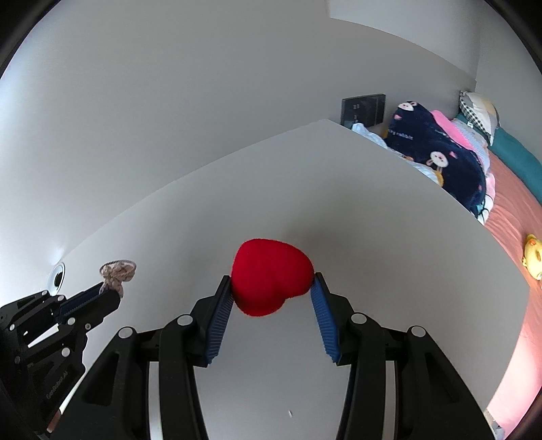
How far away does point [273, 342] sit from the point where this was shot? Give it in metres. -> roughly 0.147m
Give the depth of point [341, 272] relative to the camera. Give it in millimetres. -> roughly 177mm
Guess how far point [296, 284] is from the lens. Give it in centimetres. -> roughly 10.7cm
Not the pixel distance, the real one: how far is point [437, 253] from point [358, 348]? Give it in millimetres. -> roughly 186mm
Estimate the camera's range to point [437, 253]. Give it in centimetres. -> roughly 17.3cm
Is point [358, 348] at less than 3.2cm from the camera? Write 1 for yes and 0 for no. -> 0
